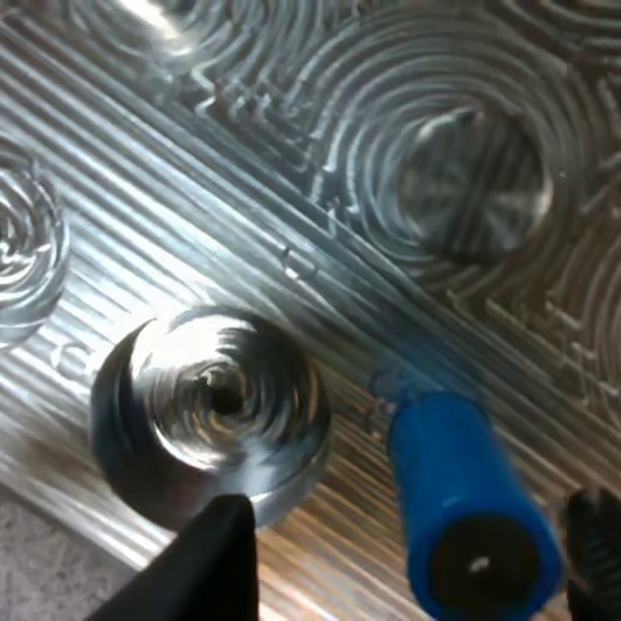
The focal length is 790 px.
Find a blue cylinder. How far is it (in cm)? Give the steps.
Position in the image: (481, 544)
Endpoints: (403, 518), (531, 499)
Size in pixels = √((531 - 403)² + (518 - 499)²) = 129 px
Actual size ≈ 1.6 cm
Depth = focal length × actual size / size in pixels = 790 × 1.6 / 129 = 9.8 cm
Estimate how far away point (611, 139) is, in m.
0.131
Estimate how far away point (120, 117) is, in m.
0.128
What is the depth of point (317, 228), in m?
0.133
